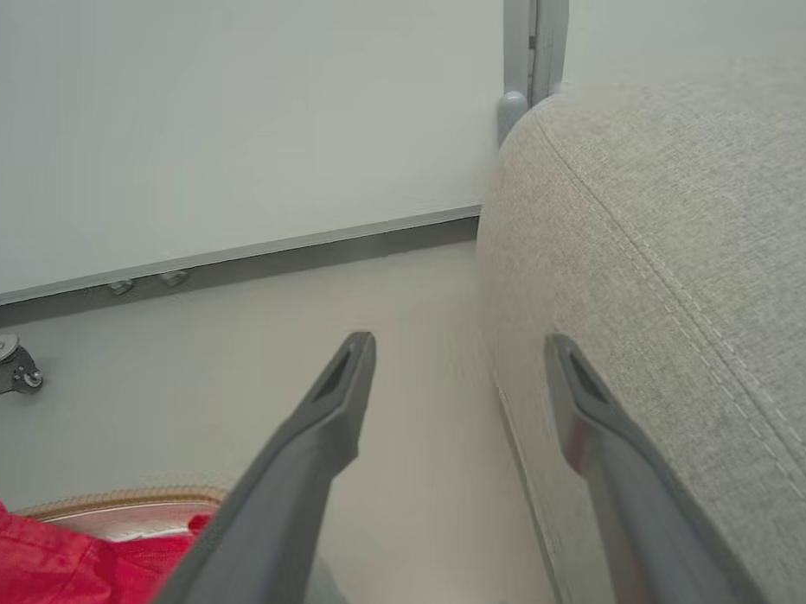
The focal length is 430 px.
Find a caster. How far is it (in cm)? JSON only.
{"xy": [18, 377], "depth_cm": 55.1}
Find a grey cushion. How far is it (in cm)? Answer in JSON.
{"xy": [738, 230], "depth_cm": 16.4}
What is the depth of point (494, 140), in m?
0.586
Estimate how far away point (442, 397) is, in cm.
51.4
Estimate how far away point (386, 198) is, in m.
0.620
